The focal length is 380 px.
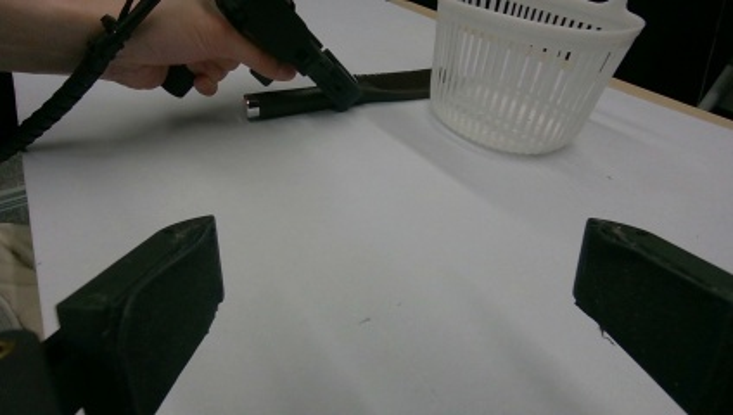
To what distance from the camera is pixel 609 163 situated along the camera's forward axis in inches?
11.35

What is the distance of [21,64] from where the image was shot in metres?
0.22

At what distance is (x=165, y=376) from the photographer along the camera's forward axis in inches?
2.61

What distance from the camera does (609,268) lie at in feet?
0.27

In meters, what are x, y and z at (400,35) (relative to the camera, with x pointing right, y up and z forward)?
(0.046, 0.224, 0.485)

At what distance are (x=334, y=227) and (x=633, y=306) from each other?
0.16 metres

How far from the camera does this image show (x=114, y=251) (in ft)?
0.65

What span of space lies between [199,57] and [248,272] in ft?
0.49

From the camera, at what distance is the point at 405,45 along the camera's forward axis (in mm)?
457

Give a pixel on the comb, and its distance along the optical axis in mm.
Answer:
(381, 89), 341 mm

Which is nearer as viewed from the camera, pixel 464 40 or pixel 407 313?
pixel 407 313

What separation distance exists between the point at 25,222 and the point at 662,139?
47.3cm

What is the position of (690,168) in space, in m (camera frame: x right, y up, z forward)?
(0.252, 0.031, 0.288)

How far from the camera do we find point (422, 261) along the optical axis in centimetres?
20.5

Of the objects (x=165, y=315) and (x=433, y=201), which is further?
(x=433, y=201)

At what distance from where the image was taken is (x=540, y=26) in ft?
0.71

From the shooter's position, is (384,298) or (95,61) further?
(95,61)

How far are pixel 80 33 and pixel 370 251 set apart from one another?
0.21 metres

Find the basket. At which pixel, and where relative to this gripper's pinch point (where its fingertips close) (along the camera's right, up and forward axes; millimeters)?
(526,78), offset (95, 92, 129)
